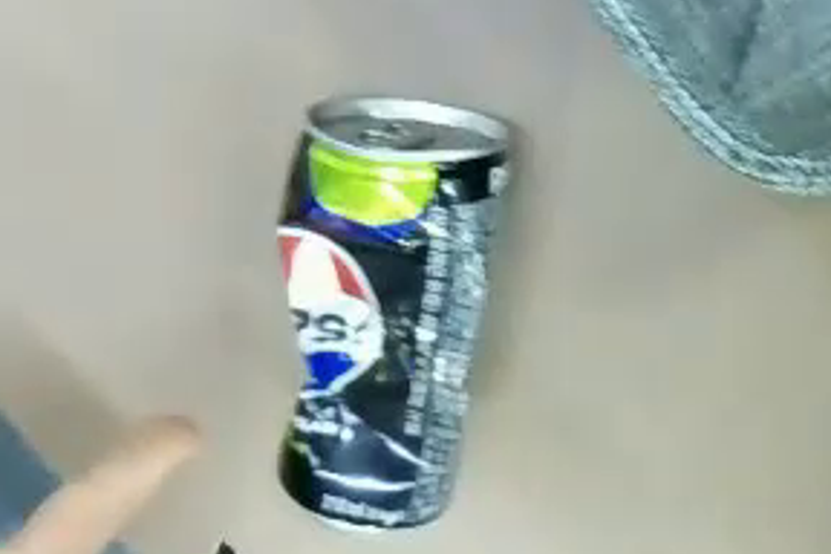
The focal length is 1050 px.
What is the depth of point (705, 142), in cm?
18.4
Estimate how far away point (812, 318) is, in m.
0.283
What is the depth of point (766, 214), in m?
0.274
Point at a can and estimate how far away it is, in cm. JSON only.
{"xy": [399, 183], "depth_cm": 23.6}
